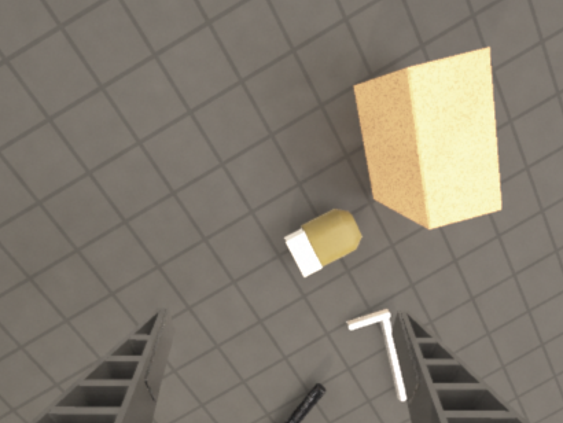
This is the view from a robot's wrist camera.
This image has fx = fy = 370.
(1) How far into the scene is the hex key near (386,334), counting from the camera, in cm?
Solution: 23.5 centimeters
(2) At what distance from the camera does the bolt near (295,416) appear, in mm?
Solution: 238 millimeters
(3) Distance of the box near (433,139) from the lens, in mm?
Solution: 145 millimeters
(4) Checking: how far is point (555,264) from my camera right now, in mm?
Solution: 243 millimeters
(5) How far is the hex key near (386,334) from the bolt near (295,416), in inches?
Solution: 3.1 inches
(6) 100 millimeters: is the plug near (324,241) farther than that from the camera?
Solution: Yes
